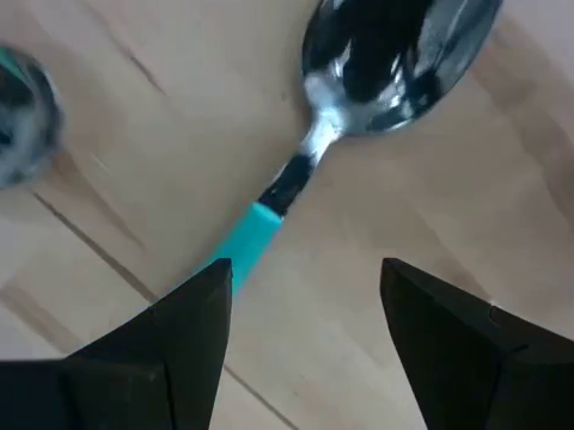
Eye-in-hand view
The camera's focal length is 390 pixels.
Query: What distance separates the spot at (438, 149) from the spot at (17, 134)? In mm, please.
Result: ~121 millimeters
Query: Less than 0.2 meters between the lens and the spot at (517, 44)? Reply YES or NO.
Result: YES
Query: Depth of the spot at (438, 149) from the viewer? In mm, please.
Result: ~111 millimeters
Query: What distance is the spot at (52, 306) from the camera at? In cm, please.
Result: ~13.6 centimeters
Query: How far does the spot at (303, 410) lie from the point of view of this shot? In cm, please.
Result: ~14.4 centimeters
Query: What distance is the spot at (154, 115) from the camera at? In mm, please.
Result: ~112 millimeters
